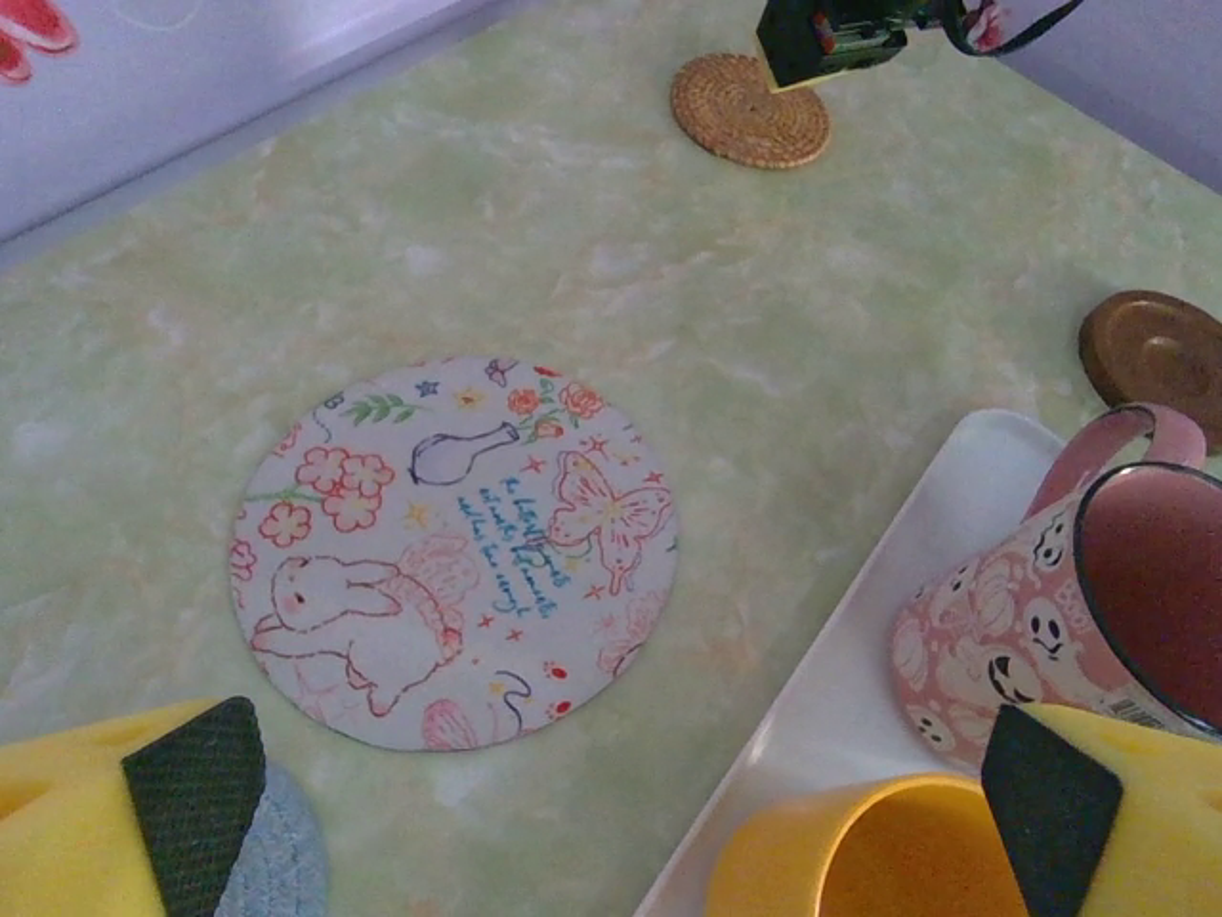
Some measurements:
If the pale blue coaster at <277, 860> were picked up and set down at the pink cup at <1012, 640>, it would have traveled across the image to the right.
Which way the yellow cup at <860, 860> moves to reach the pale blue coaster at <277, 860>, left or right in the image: left.
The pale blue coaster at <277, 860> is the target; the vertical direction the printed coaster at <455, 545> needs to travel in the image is down.
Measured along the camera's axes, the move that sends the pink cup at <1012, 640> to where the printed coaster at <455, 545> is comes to 0.193 m left, 0.022 m up and 0.072 m forward.
